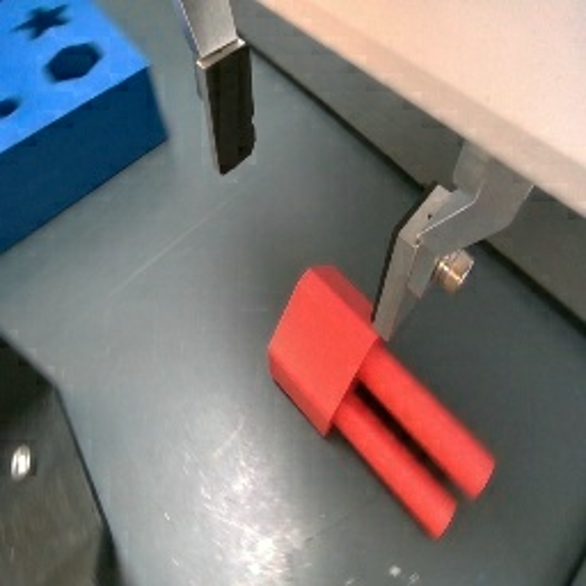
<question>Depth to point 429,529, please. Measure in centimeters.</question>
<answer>About 15.9 cm</answer>
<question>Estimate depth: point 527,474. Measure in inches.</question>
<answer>About 6.9 in</answer>
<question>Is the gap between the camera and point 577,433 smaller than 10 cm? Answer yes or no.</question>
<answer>No</answer>
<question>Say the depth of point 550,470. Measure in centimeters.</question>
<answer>About 17.7 cm</answer>
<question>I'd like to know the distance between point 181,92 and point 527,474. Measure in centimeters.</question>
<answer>About 34.1 cm</answer>
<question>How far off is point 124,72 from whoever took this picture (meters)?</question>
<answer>About 0.262 m</answer>
